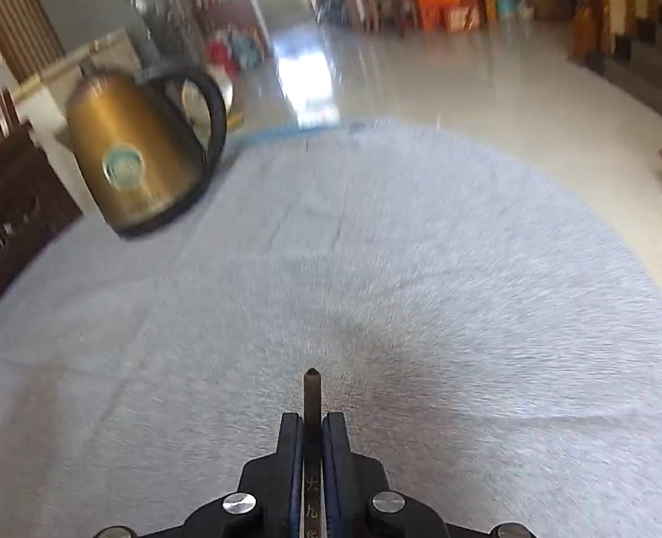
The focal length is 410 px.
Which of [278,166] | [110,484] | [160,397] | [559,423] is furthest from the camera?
[278,166]

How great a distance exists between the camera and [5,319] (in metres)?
0.447

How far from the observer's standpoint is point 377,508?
7.3 centimetres

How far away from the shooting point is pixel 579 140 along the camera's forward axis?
4.952 ft

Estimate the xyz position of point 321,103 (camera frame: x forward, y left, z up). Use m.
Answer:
(2.310, 0.044, 1.005)

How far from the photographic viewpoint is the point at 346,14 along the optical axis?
3819mm

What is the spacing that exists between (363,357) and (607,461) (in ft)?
0.585

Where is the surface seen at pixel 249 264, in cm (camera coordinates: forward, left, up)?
(37.4, 7.6, 0.5)

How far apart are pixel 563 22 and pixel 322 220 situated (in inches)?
181.44

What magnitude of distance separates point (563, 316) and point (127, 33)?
2834 millimetres

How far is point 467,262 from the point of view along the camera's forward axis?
313 millimetres

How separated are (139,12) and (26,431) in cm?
269.9

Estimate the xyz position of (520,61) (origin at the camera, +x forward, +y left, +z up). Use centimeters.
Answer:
(236.8, -133.8, 149.9)

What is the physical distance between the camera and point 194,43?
3099mm

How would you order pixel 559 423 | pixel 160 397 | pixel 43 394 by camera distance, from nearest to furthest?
pixel 559 423 < pixel 160 397 < pixel 43 394

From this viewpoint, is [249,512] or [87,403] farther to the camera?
[87,403]

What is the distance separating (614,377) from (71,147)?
22.89 inches

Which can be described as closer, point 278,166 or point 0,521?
point 0,521

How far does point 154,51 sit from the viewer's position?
7.199 feet

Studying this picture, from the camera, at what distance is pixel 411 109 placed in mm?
1986

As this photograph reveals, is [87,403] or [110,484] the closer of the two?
[110,484]

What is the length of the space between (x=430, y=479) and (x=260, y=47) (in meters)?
4.304

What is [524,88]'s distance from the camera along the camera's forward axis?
1.989m
